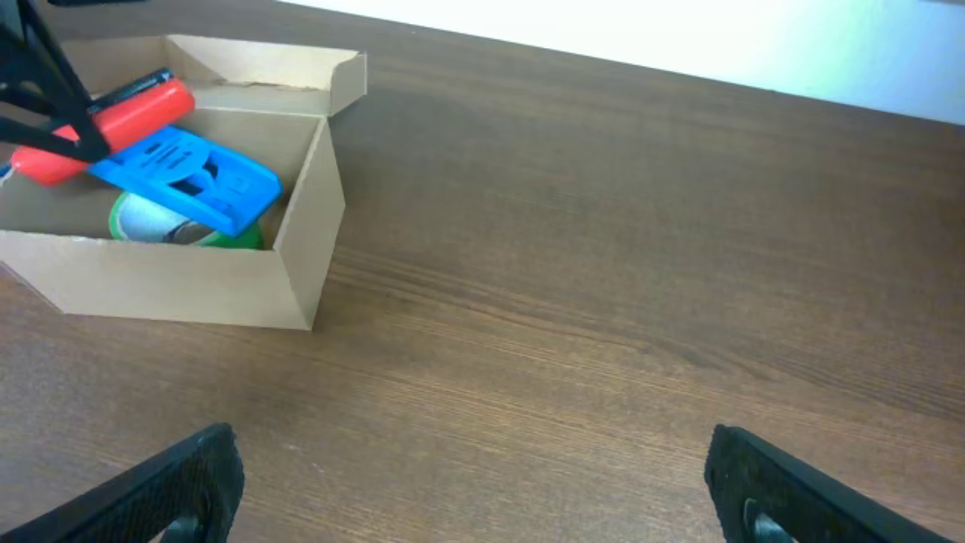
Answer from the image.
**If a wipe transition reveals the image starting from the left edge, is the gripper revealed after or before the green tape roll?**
after

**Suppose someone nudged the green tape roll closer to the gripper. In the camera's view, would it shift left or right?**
right

